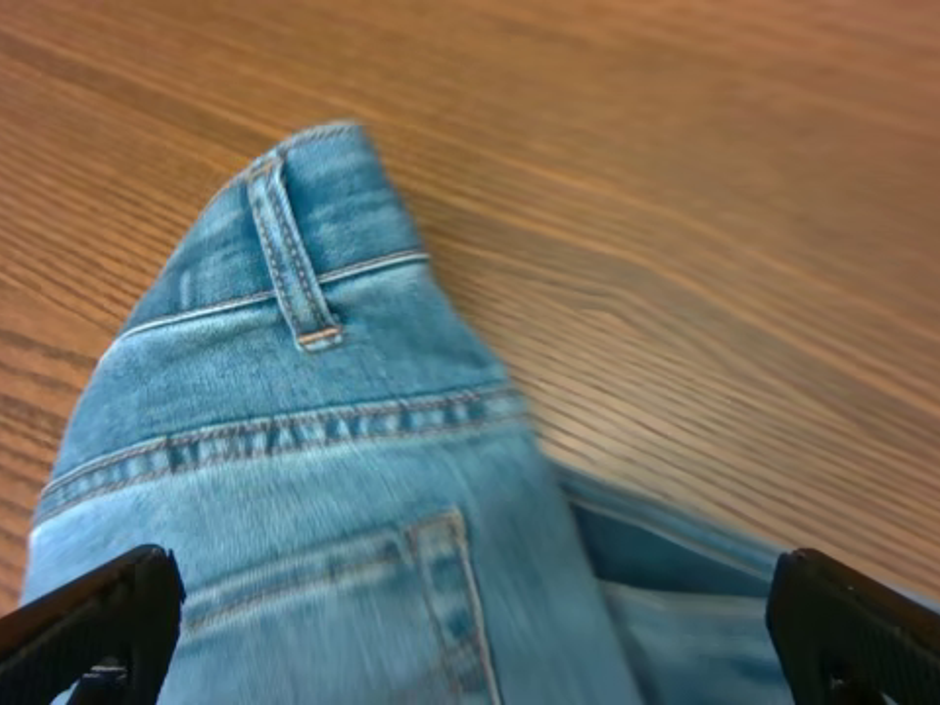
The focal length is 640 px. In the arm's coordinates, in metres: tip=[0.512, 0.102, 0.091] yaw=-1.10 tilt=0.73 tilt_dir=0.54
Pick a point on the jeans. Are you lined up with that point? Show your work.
Jeans: pixel (416, 568)
Where the gripper would land if lowered vertically: (492, 568)
Error right in the picture: about -0.019 m
Error up in the picture: about 0.000 m
Picture right, in the arm's axes = (cos(yaw), sin(yaw)) = (cos(-1.10), sin(-1.10)) = (0.454, -0.891)
Picture up, in the arm's axes = (-sin(yaw), cos(yaw)) = (0.891, 0.454)
Move = error right * picture right + error up * picture up = -0.019 * (0.454, -0.891) + 0.000 * (0.891, 0.454) = (-0.009, 0.017) m
Goal = tip + move = (0.512, 0.102) + (-0.009, 0.017) = (0.503, 0.119) m
Distance to move = sqrt((-0.009)^2 + 0.017^2) = 0.019 m
Lined up (within 0.02 m)? 0.019 < 0.02, so yes
